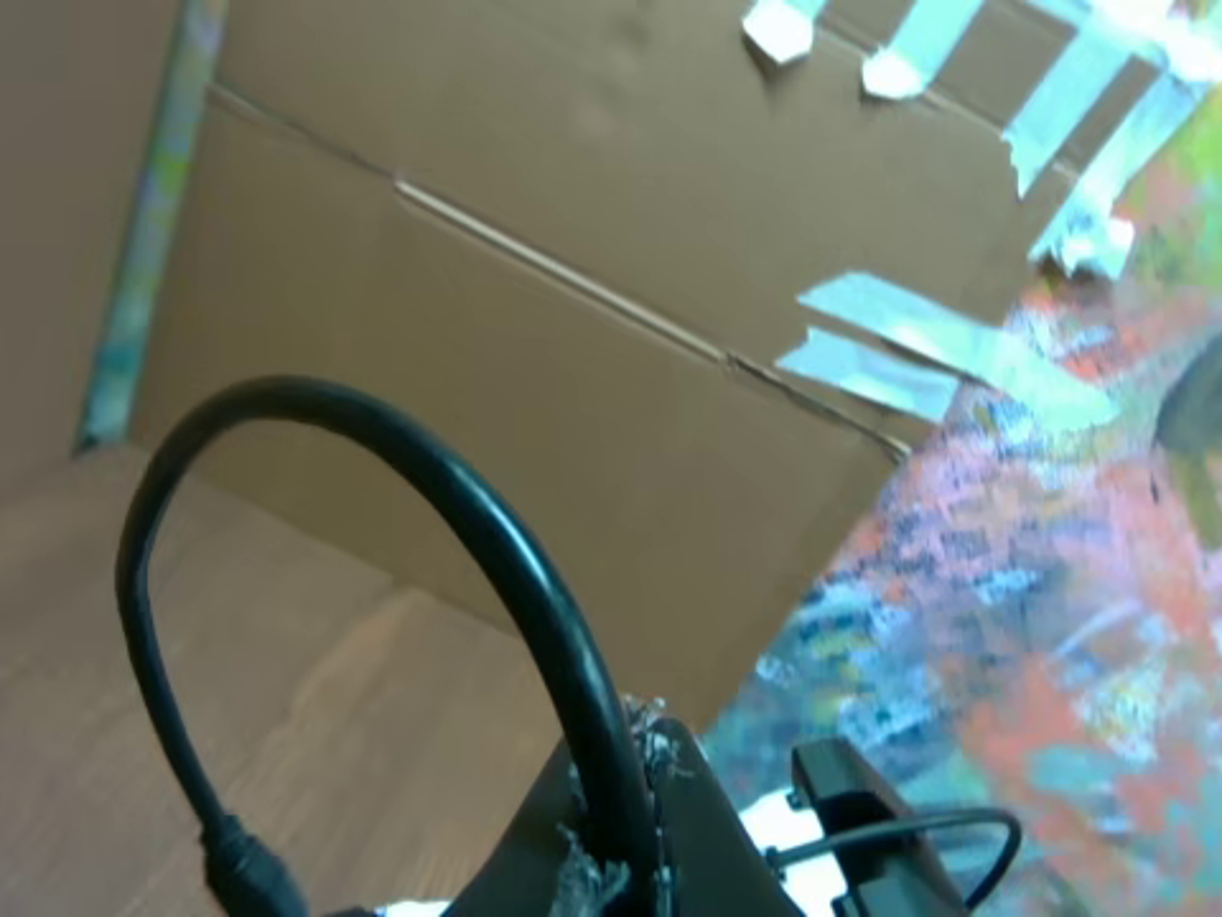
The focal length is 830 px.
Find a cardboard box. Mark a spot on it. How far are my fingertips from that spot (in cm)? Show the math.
Where the fingertips would meet: at (630, 752), depth ≈ 9.5 cm
Cardboard box: at (525, 205), depth ≈ 82.7 cm
Forward = object depth - fingertip depth = 82.7 - 9.5 = 73.2 cm
Right of the fingertips ≈ -11.2 cm
Down from the fingertips ≈ -28.8 cm
Total distance = sqrt(forward^2 + right^2 + down^2) = sqrt(73.2^2 + (-11.2)^2 + (-28.8)^2) = 79.5 cm
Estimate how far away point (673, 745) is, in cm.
8.2
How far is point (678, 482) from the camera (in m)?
0.92
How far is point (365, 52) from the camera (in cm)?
79.3
